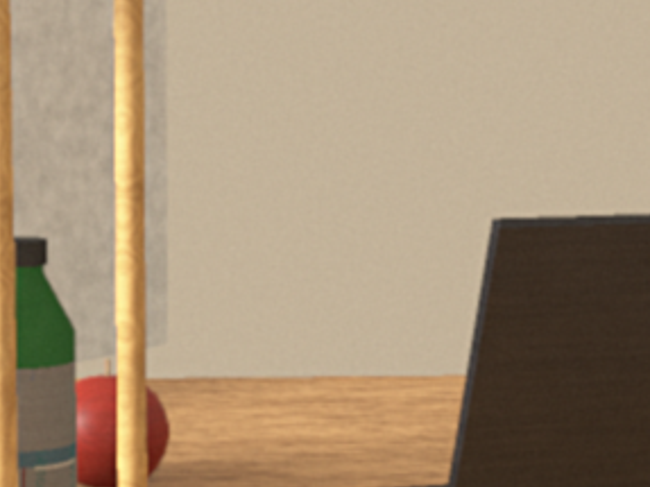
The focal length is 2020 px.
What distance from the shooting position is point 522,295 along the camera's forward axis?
0.851m

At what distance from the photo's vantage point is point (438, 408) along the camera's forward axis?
1.422 metres

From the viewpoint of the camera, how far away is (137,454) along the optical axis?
2.882ft

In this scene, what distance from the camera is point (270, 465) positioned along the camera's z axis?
48.81 inches
